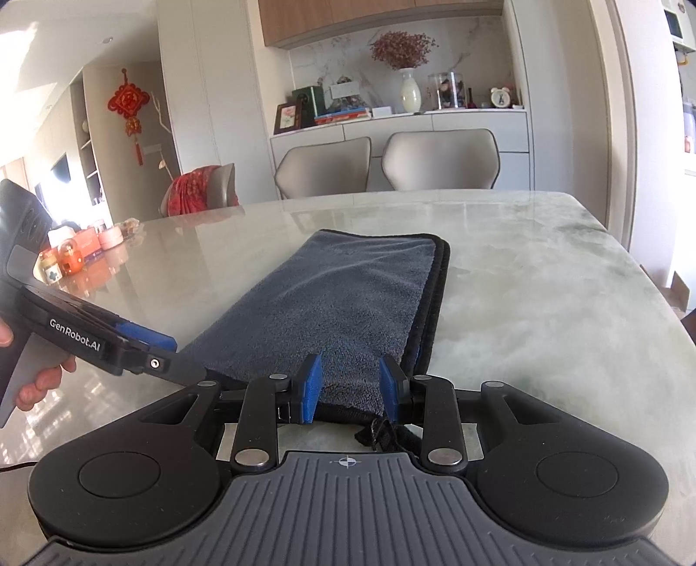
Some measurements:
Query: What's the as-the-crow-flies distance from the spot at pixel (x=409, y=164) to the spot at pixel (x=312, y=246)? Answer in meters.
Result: 0.928 m
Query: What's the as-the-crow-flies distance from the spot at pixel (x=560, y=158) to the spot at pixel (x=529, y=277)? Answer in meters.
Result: 1.203 m
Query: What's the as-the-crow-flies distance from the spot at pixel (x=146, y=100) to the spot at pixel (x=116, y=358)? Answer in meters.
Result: 3.625 m
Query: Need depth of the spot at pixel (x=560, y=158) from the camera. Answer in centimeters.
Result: Its depth is about 108.9 cm.
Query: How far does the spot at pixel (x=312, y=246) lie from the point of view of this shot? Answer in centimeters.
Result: The camera is 41.0 cm from the spot at pixel (x=312, y=246).
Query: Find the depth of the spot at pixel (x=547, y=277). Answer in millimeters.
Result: About 281 mm.
